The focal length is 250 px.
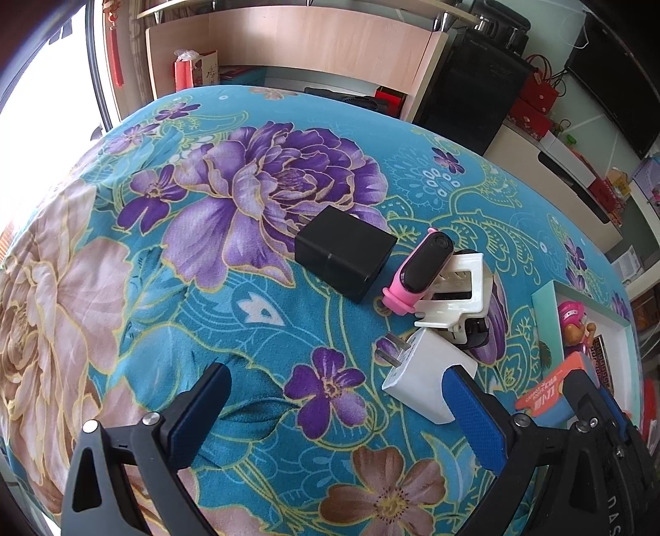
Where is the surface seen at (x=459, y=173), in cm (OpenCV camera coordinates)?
(14.3, -13.5, 24.4)

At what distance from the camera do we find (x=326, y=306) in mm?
151

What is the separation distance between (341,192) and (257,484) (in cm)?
21.1

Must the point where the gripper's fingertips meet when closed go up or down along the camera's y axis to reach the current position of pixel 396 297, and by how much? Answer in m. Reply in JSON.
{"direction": "up", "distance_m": 0.031}

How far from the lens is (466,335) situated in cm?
13.8

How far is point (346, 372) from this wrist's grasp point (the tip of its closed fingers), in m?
0.012

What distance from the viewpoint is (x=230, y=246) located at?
158 millimetres

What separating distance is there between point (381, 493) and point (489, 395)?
0.270 feet

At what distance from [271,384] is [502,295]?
195 millimetres

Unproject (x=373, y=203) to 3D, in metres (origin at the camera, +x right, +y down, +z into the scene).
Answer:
(0.031, -0.072, 0.199)

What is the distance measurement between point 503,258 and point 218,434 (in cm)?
26.6

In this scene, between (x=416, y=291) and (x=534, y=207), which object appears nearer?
(x=416, y=291)

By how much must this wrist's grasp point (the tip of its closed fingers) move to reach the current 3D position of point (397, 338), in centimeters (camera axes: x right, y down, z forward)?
(3.5, -0.8, 0.6)

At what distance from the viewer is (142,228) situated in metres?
0.149

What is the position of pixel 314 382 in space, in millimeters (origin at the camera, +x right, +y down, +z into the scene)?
(-11, 48, 127)

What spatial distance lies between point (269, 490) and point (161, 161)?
0.277m

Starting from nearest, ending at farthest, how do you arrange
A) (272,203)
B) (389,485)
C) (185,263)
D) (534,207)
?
1. (389,485)
2. (185,263)
3. (272,203)
4. (534,207)

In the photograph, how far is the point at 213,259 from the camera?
0.496 feet

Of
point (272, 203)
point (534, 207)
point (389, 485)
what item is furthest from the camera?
point (534, 207)

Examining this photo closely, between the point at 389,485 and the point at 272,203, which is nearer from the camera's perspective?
the point at 389,485

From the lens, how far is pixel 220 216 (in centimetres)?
16.6

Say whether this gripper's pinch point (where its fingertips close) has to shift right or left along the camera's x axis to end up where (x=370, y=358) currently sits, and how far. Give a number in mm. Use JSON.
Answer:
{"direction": "right", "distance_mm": 21}

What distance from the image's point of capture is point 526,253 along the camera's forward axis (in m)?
0.216

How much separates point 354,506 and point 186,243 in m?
0.193

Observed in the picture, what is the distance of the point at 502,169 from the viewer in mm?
282

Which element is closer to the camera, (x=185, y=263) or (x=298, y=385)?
(x=298, y=385)

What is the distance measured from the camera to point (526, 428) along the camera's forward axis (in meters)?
0.056
